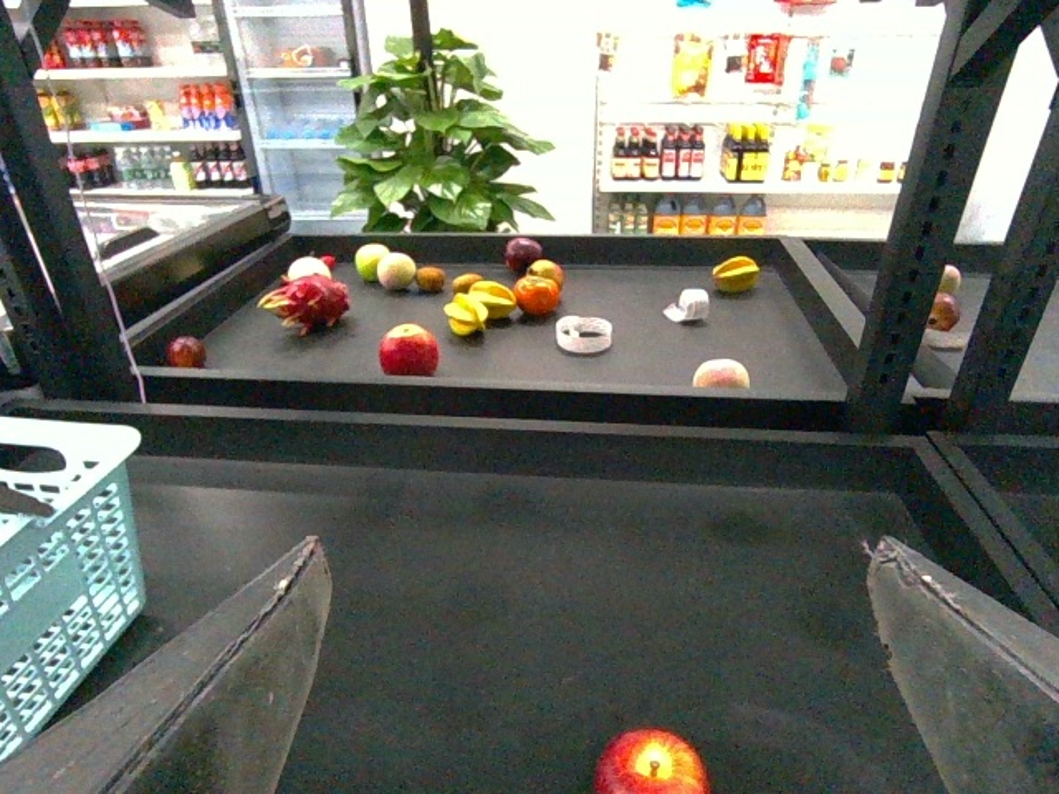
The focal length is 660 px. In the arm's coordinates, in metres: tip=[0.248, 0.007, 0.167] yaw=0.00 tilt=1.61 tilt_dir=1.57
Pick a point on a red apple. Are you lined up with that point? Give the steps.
Red apple: at (649, 765)
Going straight down, the gripper lands: below the image
Offset right in the image ≈ 0.063 m
Offset up in the image ≈ 0.201 m
Image right, in the arm's axes = (cos(yaw), sin(yaw)) = (cos(0.00), sin(0.00)) = (1.000, 0.000)
Image up, in the arm's axes = (-sin(yaw), cos(yaw)) = (0.000, 1.000)
Move = offset right * image right + offset up * image up = 0.063 * (1.000, 0.000) + 0.201 * (0.000, 1.000) = (0.063, 0.201) m
Target = tip + move = (0.248, 0.007) + (0.063, 0.201) = (0.311, 0.208) m
Length of the move = sqrt(0.063^2 + 0.201^2) = 0.211 m
Lined up (within 0.02 m)? 0.211 >= 0.02, so no
